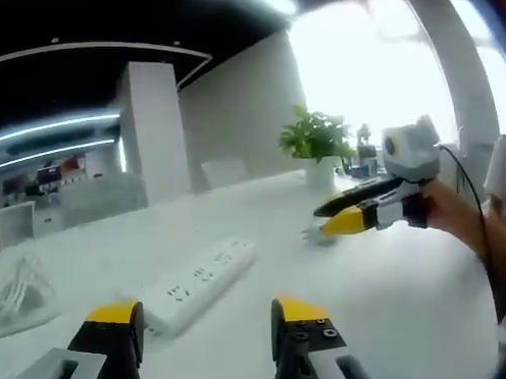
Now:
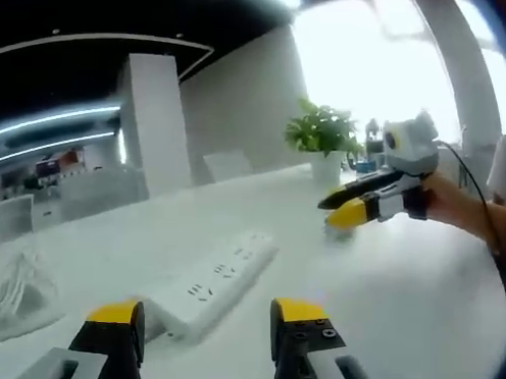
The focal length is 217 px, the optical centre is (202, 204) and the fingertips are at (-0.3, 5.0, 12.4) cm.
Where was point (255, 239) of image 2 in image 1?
[237, 246]
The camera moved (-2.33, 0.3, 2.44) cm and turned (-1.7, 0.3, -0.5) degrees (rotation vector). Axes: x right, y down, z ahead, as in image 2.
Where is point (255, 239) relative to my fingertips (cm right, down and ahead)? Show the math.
In image 1: (237, 246)
Lens distortion: small
With the camera's turn undone = (237, 246) rotated by (1.7, -0.3, 0.5) degrees = (235, 240)
Parallax in x = 235 - 255 = -20 px
Pixels from centre = 235 - 202 = 33 px
Depth = (focal length * move right - pixels from centre * move ahead) / parallax = (217 * (-2.33) - 33 * 2.44) / (-20) = (-505.61 - 80.52) / (-20) = -586.13 / (-20) = 29.3 cm
Right of the camera: about 7.4 cm
Down from the camera: about 4.9 cm
Offset = (right, down, depth) - fingertips = (7.4, 4.9, 29.3) - (-0.3, 5.0, 12.4) = (7.7, -0.1, 16.9) cm
Would the fingertips close on that exact spot? no
